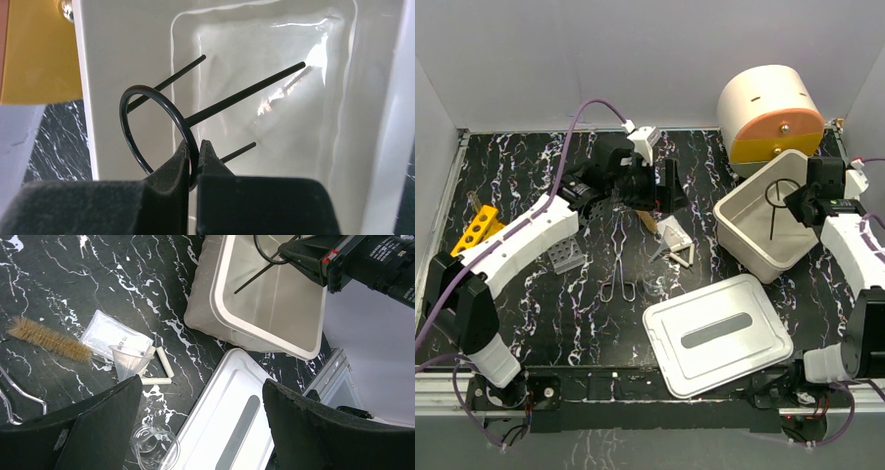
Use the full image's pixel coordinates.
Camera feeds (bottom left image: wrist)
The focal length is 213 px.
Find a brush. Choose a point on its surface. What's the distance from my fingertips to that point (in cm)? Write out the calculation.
Where the fingertips would meet: pixel (200, 379), depth ≈ 14.9 cm
Brush: pixel (48, 337), depth ≈ 26.3 cm
Forward = object depth - fingertip depth = 26.3 - 14.9 = 11.4 cm
Right of the fingertips ≈ -19.2 cm
Down from the fingertips ≈ -3.9 cm
Total distance = sqrt(forward^2 + right^2 + down^2) = sqrt(11.4^2 + (-19.2)^2 + (-3.9)^2) = 22.7 cm
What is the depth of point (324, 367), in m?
0.602
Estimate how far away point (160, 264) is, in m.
0.368
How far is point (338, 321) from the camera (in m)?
0.598
